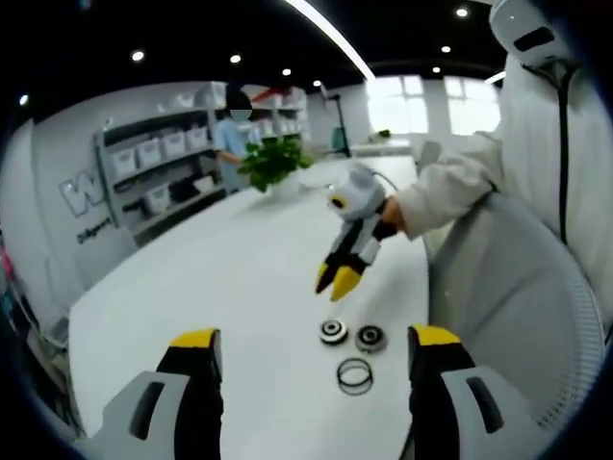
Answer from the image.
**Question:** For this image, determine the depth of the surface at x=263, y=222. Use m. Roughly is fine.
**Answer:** about 0.75 m

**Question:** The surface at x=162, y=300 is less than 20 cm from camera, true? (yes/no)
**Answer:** no

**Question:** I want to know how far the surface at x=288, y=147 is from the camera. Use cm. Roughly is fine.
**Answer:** about 86 cm

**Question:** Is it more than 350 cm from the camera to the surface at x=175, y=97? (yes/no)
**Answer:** no

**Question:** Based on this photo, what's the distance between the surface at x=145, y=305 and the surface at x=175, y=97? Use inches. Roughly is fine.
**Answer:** about 93 in

